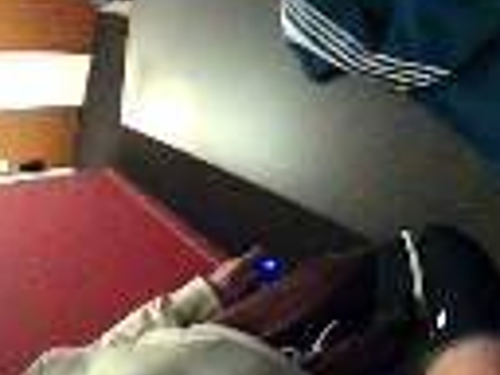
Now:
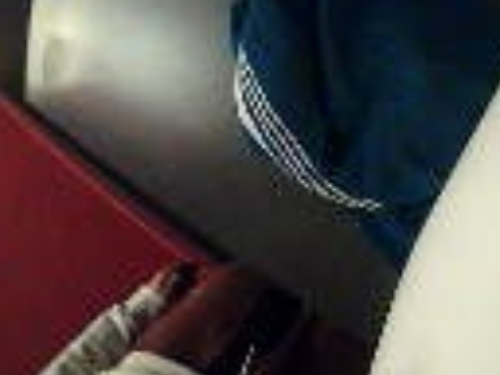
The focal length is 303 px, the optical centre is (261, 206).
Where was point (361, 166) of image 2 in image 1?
[402, 35]
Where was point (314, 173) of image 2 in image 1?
[360, 49]
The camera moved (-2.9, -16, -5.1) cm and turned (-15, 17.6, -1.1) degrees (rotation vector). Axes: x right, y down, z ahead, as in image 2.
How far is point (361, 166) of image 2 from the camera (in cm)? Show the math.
In image 1: (402, 35)
Lens distortion: too large to triangulate
Depth by eye: about 24.7 cm
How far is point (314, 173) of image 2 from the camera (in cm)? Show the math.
In image 1: (360, 49)
Lens distortion: too large to triangulate
Depth by eye: about 25.4 cm
